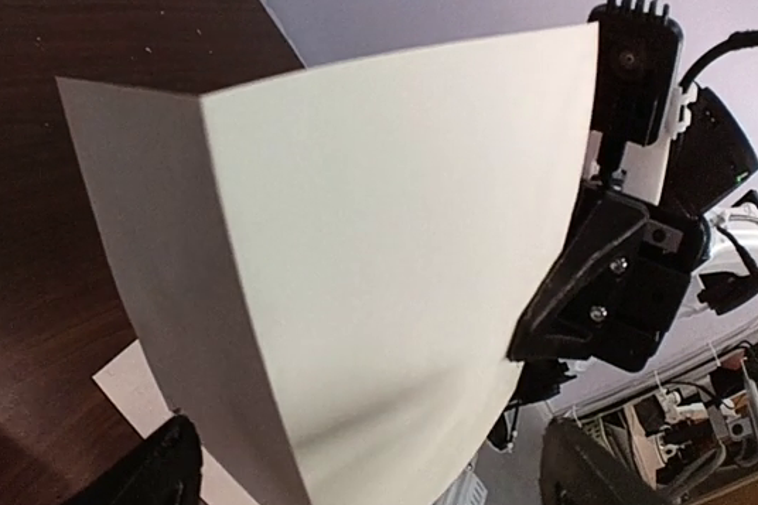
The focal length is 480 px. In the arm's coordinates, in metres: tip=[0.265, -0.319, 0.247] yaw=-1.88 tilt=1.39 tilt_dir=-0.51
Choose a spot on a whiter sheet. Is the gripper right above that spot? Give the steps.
Whiter sheet: pixel (125, 378)
Where the gripper would land: (370, 448)
Offset right in the picture ≈ 0.012 m, after correcting for the viewing angle (in raw pixels, the point is left of the landing spot)
Offset up in the picture ≈ 0.100 m
Picture right, in the arm's axes = (cos(yaw), sin(yaw)) = (cos(-1.88), sin(-1.88)) = (-0.304, -0.953)
Picture up, in the arm's axes = (-sin(yaw), cos(yaw)) = (0.953, -0.304)
Move = offset right × picture right + offset up × picture up = 0.012 × (-0.304, -0.953) + 0.100 × (0.953, -0.304) = (0.092, -0.042) m
Goal = tip + move = (0.265, -0.319) + (0.092, -0.042) = (0.357, -0.361) m
Distance to move = √(0.092² + (-0.042)²) = 0.101 m
Lined up (within 0.02 m)? 0.101 ≥ 0.02, so no
